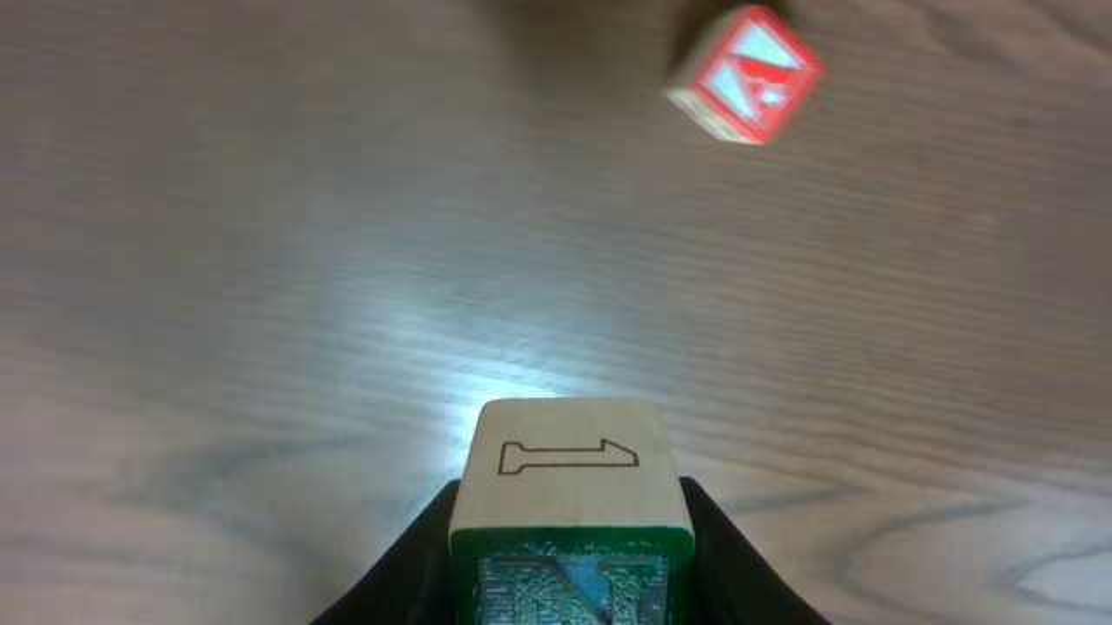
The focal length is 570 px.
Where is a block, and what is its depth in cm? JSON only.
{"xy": [569, 532], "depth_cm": 6.8}
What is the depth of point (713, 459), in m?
0.247
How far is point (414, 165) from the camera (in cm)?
19.8
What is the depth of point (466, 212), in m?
0.205
